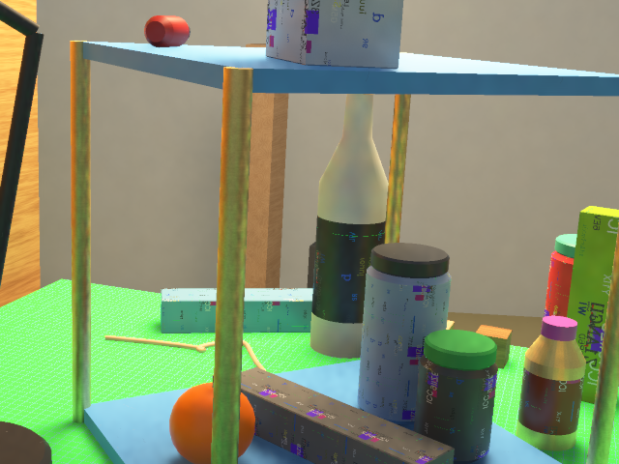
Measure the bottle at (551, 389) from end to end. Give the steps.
True span ≈ 11.8 cm
Edges: (545, 449), (560, 316)
Apparent span = √((560 − 545)² + (449 − 316)²) = 134 px
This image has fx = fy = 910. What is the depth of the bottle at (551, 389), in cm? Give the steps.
Distance = focal length × true span / apparent span = 910 × 11.8 / 134 = 80.1 cm
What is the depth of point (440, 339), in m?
0.74
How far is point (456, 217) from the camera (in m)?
4.15
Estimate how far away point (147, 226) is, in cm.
417.7
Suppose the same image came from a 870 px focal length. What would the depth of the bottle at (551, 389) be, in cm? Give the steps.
Distance = focal length × true span / apparent span = 870 × 11.8 / 134 = 76.6 cm
